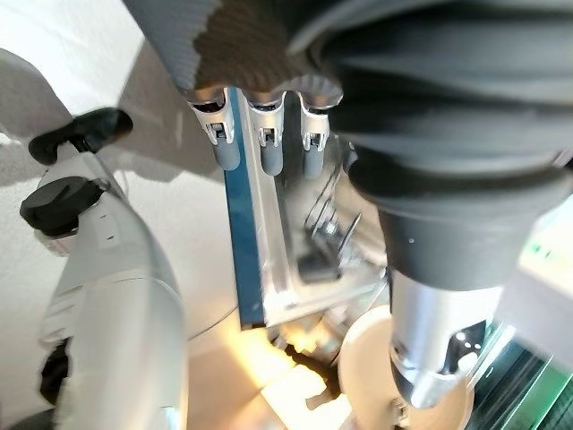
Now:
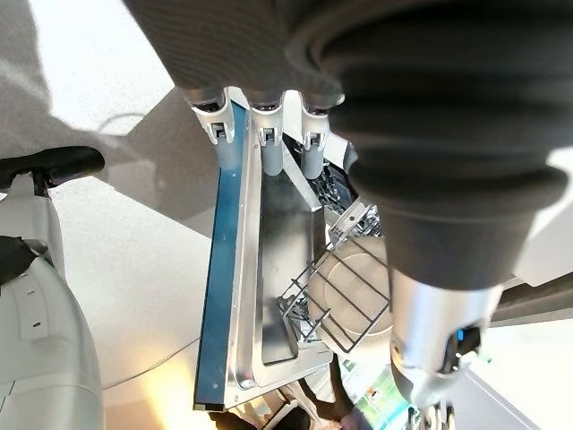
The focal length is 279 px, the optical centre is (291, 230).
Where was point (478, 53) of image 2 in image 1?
on the gripper
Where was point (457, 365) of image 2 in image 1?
on the gripper
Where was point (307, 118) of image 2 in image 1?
on the gripper
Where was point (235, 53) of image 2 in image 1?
on the gripper
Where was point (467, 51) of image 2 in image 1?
on the gripper
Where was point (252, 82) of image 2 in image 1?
on the gripper
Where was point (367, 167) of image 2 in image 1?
on the gripper
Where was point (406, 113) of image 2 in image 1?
on the gripper
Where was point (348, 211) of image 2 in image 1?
hidden
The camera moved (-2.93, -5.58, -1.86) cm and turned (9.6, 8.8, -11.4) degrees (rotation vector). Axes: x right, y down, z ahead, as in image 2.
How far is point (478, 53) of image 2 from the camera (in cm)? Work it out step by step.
Match in image 1: it moves with the camera, so can't triangulate
Estimated depth: about 4.2 cm
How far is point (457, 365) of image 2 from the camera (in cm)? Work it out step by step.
Match in image 1: it moves with the camera, so can't triangulate
Estimated depth: about 9.3 cm
